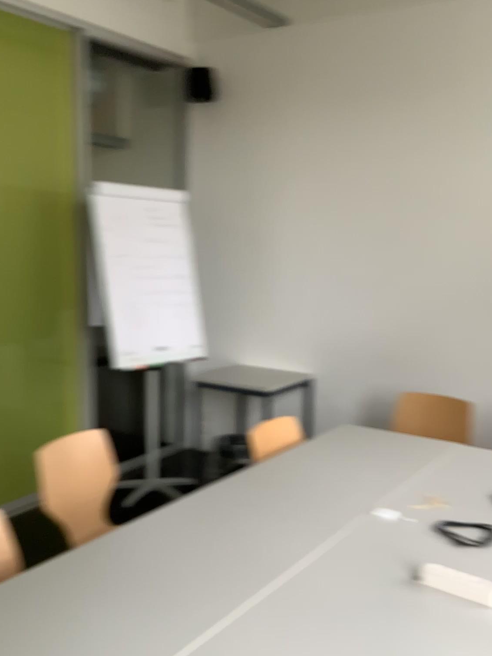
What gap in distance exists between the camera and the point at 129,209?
13.3 feet

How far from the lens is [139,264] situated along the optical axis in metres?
4.09

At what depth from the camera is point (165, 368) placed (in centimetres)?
424

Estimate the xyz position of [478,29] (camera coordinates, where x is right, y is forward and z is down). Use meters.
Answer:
(1.33, 4.10, -1.71)

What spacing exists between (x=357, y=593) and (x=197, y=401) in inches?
111

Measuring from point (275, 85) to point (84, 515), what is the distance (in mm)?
3313

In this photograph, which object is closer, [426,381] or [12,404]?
[12,404]

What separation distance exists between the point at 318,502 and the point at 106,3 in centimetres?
336

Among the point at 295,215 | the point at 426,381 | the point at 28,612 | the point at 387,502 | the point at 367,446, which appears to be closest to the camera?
the point at 28,612

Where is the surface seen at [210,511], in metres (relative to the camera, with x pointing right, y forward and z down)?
(-0.12, 2.32, 0.61)

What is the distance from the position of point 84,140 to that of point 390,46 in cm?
198

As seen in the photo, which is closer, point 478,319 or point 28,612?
point 28,612

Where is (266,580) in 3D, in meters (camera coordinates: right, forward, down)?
(0.05, 1.86, 0.68)

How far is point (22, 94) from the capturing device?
394 centimetres

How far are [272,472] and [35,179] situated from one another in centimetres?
237

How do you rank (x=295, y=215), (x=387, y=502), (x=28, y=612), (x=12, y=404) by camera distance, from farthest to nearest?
(x=295, y=215) > (x=12, y=404) > (x=387, y=502) > (x=28, y=612)

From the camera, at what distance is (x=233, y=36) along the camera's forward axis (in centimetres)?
501

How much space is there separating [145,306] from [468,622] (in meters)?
2.80

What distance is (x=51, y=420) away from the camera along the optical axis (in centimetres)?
433

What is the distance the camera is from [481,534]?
220 cm

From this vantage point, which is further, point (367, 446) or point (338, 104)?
point (338, 104)

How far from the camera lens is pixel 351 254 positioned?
468 centimetres

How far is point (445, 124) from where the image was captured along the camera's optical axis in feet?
13.9
